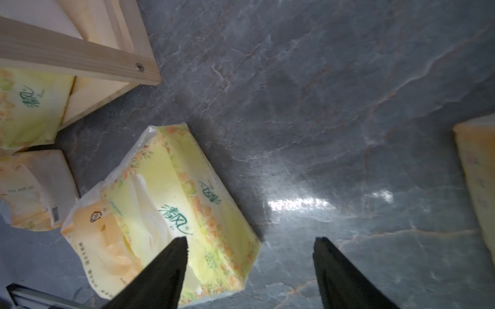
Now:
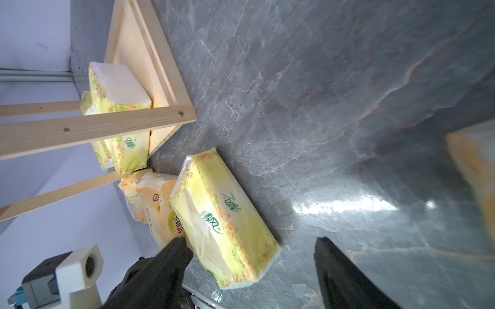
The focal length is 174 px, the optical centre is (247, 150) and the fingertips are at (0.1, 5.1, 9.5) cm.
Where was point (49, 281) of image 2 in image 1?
out of view
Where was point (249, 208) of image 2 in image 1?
[229, 200]
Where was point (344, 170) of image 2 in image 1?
[350, 157]
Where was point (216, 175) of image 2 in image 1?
[191, 156]
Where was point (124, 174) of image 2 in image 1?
[4, 151]
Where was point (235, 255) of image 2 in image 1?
[209, 260]
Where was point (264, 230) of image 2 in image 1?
[246, 225]
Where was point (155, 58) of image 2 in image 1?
out of view
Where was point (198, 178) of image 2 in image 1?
[164, 159]
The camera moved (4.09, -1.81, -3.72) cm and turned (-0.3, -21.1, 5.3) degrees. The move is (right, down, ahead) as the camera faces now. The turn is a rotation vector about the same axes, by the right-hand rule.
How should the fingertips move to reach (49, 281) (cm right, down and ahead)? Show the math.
Match in image 1: out of view, so can't triangulate
Depth by eye ≈ 15.8 cm
Right of the camera ≈ -18.1 cm
Down from the camera ≈ 11.1 cm
Offset = (right, down, depth) − fingertips = (-18.1, 11.1, 15.8) − (0.1, 5.1, 9.5) = (-18.2, 6.0, 6.3) cm
Would the fingertips close on that exact spot? no
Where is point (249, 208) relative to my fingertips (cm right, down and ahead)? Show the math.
Match in image 1: (229, 200)
Lens distortion: small
Corrected for the turn = (229, 200) rotated by (0.3, 21.1, -5.3) degrees = (299, 199)
Parallax in x = 299 − 249 = 50 px
Pixels from centre = 299 − 247 = 52 px
Depth = (focal length × move right − pixels from centre × move ahead) / parallax = (174 × 4.09 − 52 × (-3.72)) / 50 = (711.66 − (-193.44)) / 50 = 905.1 / 50 = 18.1 cm
Right of the camera ≈ 0.2 cm
Down from the camera ≈ 5.6 cm
Offset = (right, down, depth) − fingertips = (0.2, 5.6, 18.1) − (0.1, 5.1, 9.5) = (0.1, 0.5, 8.6) cm
Would the fingertips close on that exact spot? no
